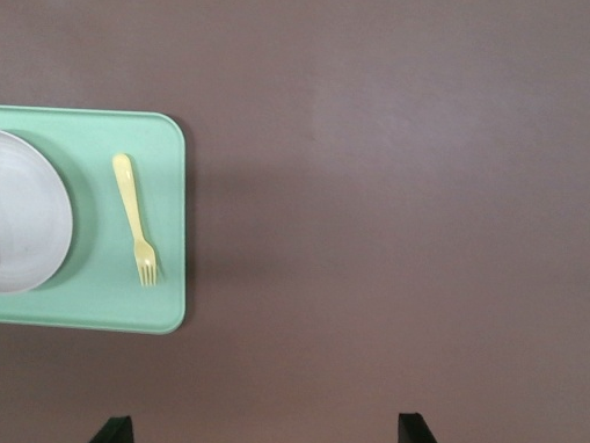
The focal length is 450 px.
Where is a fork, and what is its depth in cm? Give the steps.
Pixel: (145, 255)
Edge pixels: (120, 153), (152, 285)
Span in the image = √((152 - 120)² + (285 - 153)²) = 136 px
True span ≈ 16.1 cm
Distance from the camera = focal length · true span / span in the image = 450 · 16.1 / 136 = 53.3 cm
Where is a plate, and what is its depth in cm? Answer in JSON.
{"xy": [21, 215], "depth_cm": 54.3}
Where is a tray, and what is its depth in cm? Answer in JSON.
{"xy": [96, 292], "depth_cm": 56.2}
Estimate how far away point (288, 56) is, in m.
0.490
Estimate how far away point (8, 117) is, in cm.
51.9
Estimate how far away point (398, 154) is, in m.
0.509
